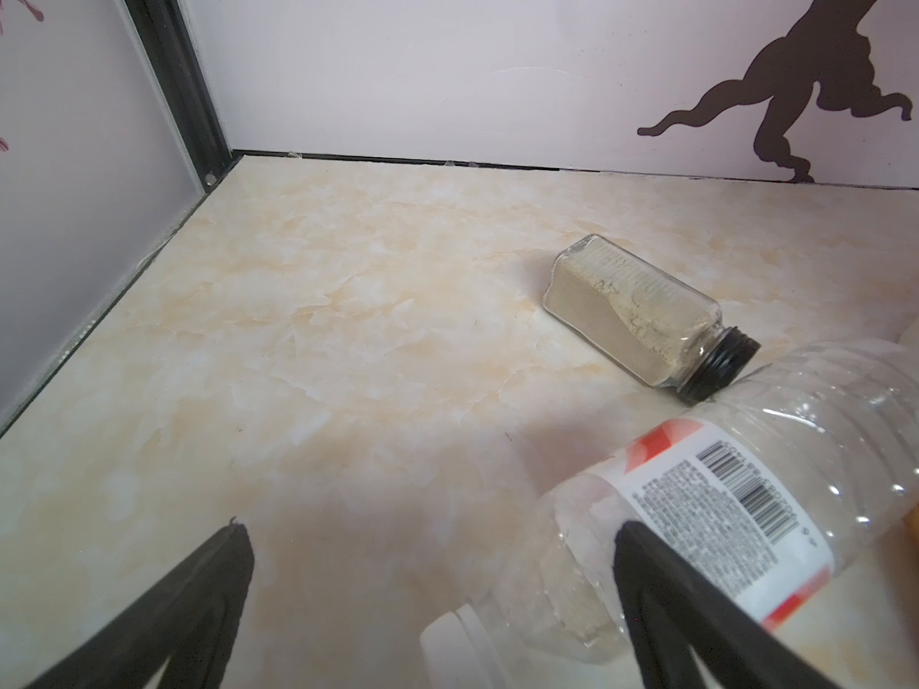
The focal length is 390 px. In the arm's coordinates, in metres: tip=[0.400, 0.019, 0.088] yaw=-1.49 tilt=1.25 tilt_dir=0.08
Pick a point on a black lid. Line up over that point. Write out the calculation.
Black lid: pixel (720, 366)
Where the gripper would land: (425, 616)
Offset right in the picture: about 0.145 m
Offset up in the picture: about 0.092 m
Picture right, in the arm's axes = (cos(yaw), sin(yaw)) = (cos(-1.49), sin(-1.49)) = (0.081, -0.997)
Picture up, in the arm's axes = (-sin(yaw), cos(yaw)) = (0.997, 0.081)
Move = offset right * picture right + offset up * picture up = 0.145 * (0.081, -0.997) + 0.092 * (0.997, 0.081) = (0.103, -0.137) m
Goal = tip + move = (0.400, 0.019) + (0.103, -0.137) = (0.503, -0.118) m
Distance to move = sqrt(0.103^2 + (-0.137)^2) = 0.171 m
Already lined up (within 0.02 m)? 0.171 >= 0.02, so no
